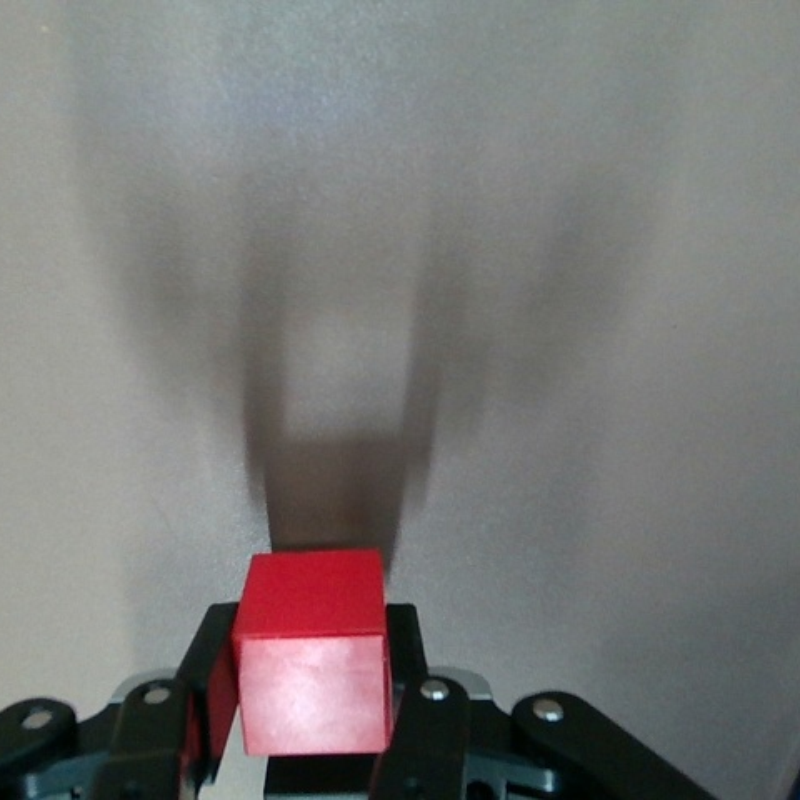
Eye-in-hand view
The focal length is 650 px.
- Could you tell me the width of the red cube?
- Looks like 3.3 cm.
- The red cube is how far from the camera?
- Depth: 14.3 cm.
